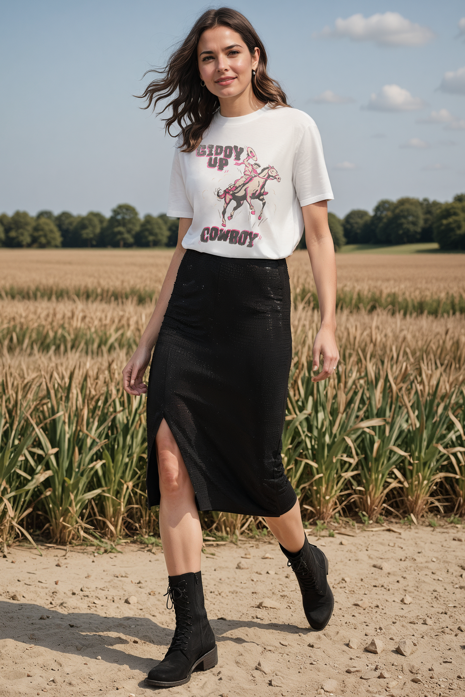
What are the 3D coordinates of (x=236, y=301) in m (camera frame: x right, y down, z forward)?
(0.01, -0.15, 1.97)

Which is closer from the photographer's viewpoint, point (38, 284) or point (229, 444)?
point (229, 444)

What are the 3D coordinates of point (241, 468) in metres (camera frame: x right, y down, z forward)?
(0.03, 0.40, 2.05)

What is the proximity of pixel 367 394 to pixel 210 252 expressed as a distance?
2.33 meters

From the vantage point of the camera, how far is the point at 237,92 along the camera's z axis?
80.6 inches

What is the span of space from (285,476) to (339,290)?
1378cm

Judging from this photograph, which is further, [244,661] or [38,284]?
[38,284]

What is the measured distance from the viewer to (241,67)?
2055 mm

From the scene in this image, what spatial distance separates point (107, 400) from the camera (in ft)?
11.8

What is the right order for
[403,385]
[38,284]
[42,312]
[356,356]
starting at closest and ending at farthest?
1. [403,385]
2. [356,356]
3. [42,312]
4. [38,284]

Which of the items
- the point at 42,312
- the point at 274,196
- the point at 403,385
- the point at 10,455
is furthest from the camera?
the point at 42,312

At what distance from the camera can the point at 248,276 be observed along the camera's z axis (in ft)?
6.46

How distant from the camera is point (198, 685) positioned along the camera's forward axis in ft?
6.45

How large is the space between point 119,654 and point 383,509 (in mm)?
2098

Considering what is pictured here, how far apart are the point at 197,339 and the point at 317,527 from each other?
73.5 inches

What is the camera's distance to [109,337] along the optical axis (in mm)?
7574

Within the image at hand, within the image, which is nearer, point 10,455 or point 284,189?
point 284,189

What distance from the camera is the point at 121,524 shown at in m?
3.37

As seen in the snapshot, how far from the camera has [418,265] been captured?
3812 cm

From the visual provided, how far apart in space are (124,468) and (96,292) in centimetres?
1438

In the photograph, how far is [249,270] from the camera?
77.5 inches

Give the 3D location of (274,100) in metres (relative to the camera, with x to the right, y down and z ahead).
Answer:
(0.14, -0.85, 2.13)

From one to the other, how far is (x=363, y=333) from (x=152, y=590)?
3.86 meters
